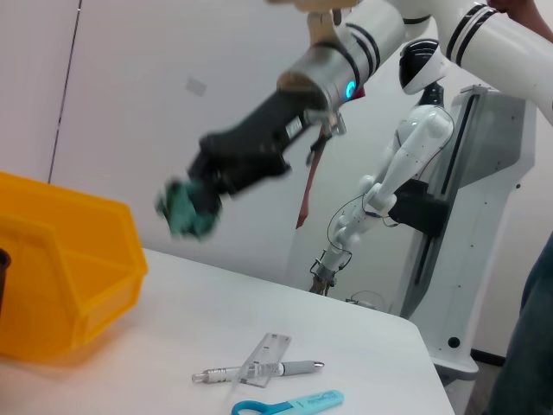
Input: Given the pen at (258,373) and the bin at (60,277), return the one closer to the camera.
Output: bin
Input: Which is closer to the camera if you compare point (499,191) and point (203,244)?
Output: point (203,244)
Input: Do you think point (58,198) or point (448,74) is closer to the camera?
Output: point (58,198)
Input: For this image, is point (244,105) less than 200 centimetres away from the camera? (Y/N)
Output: Y
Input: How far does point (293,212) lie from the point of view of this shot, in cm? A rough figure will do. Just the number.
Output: 83
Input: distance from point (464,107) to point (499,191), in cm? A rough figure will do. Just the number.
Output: 34
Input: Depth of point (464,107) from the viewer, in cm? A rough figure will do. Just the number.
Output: 197
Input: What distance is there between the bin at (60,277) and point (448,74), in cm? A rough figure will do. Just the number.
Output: 215
